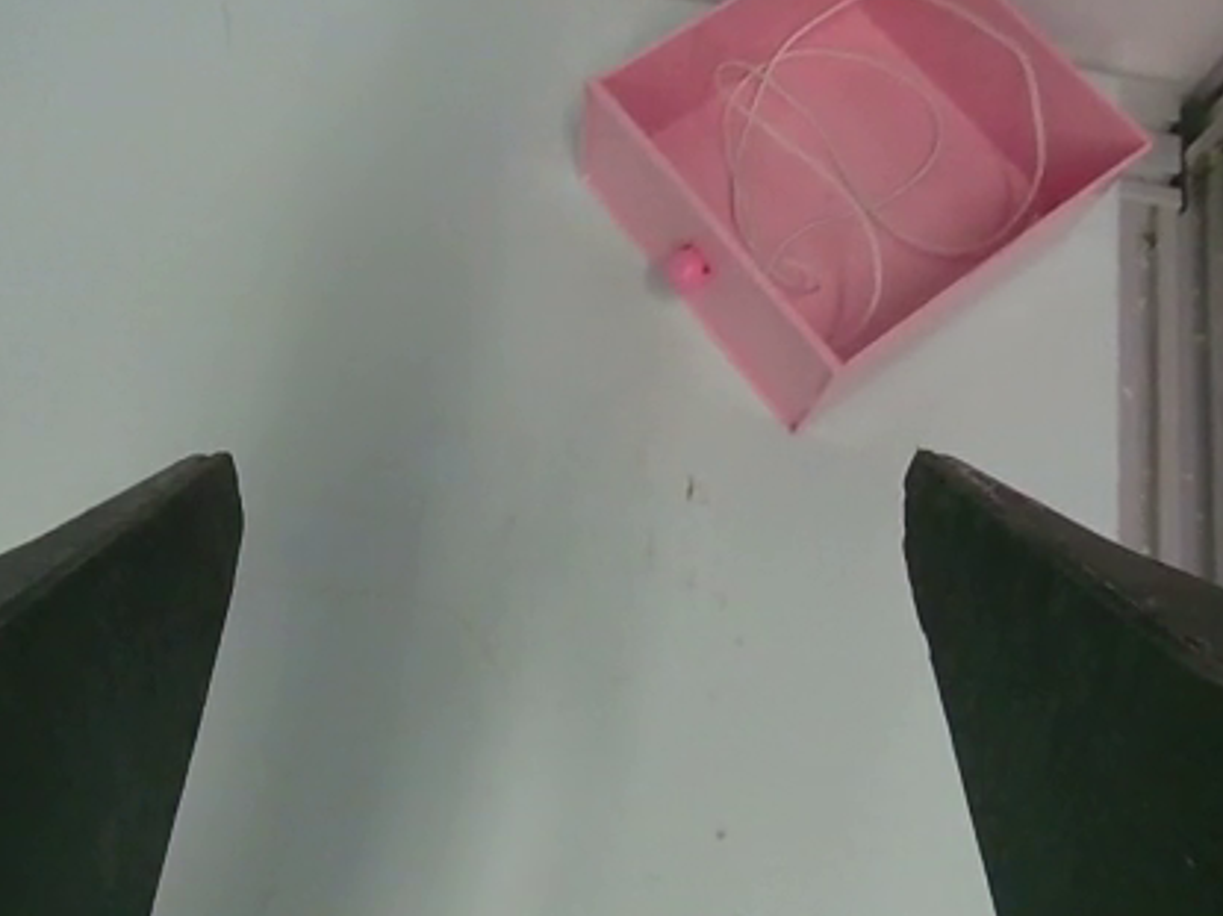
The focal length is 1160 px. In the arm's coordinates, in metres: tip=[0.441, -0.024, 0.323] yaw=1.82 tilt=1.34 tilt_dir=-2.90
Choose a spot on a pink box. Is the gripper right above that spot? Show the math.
Pink box: at (861, 136)
Where the gripper would land: (539, 752)
Offset right in the image ≈ 0.142 m
Offset up in the image ≈ 0.261 m
Image right, in the arm's axes = (cos(yaw), sin(yaw)) = (cos(1.82), sin(1.82)) = (-0.247, 0.969)
Image up, in the arm's axes = (-sin(yaw), cos(yaw)) = (-0.969, -0.247)
Move = offset right * image right + offset up * image up = 0.142 * (-0.247, 0.969) + 0.261 * (-0.969, -0.247) = (-0.288, 0.073) m
Goal = tip + move = (0.441, -0.024) + (-0.288, 0.073) = (0.153, 0.049) m
Length of the move = sqrt((-0.288)^2 + 0.073^2) = 0.297 m
Lined up (within 0.02 m)? 0.297 >= 0.02, so no
